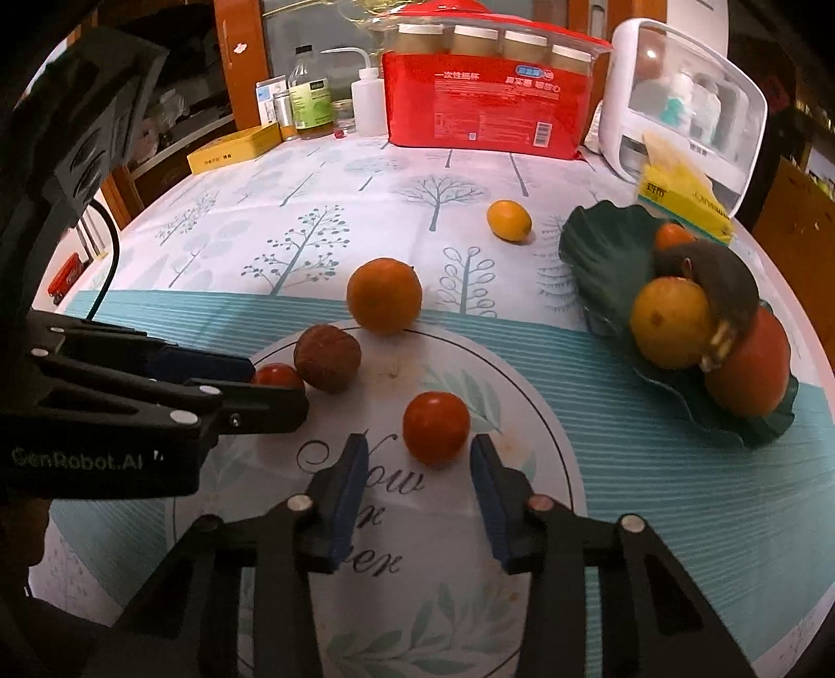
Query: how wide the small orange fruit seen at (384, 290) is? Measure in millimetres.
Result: 38 mm
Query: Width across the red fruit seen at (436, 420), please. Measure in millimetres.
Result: 26 mm
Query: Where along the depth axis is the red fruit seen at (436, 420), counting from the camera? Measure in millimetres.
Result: 120 mm
